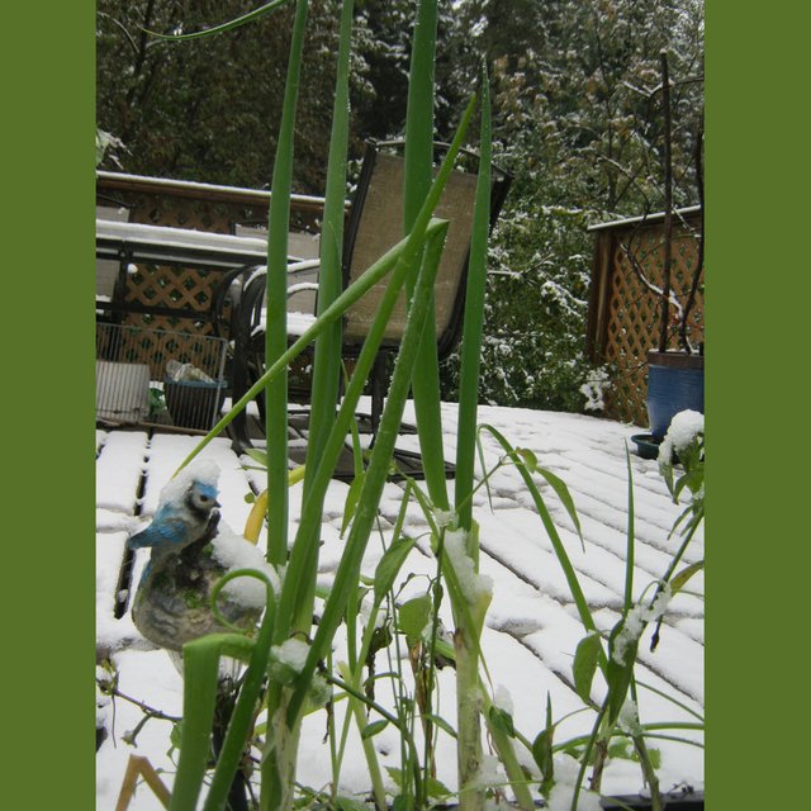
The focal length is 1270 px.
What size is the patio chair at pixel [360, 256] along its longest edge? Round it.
approx. 4 feet
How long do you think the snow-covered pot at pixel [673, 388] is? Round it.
approx. 1 foot
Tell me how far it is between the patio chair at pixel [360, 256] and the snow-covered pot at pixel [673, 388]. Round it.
approx. 4 feet
